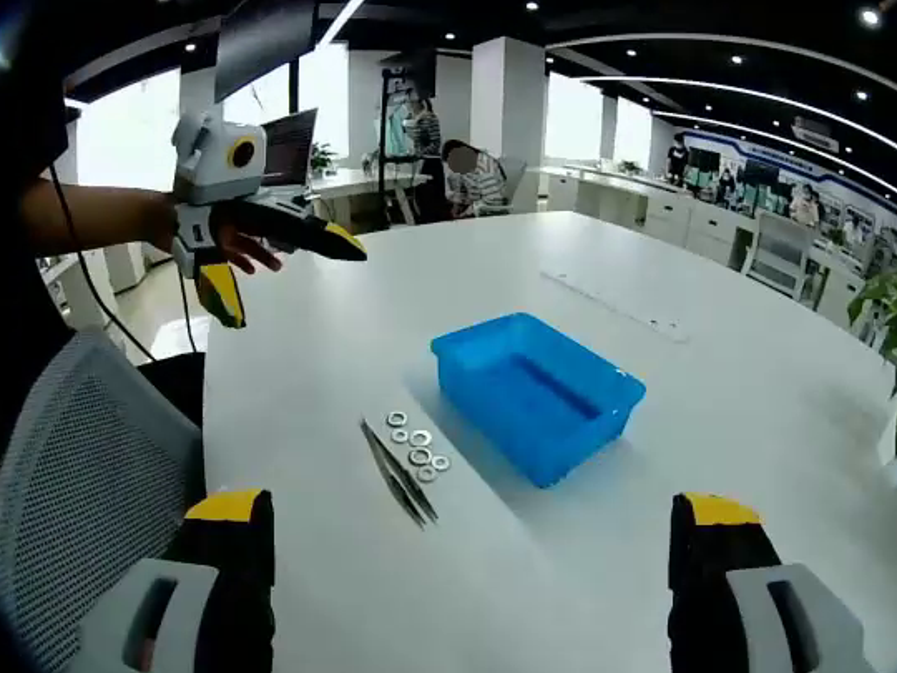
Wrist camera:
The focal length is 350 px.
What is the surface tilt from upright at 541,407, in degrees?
89
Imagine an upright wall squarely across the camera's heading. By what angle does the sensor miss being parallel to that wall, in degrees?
31
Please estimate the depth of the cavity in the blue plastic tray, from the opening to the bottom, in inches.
2.1
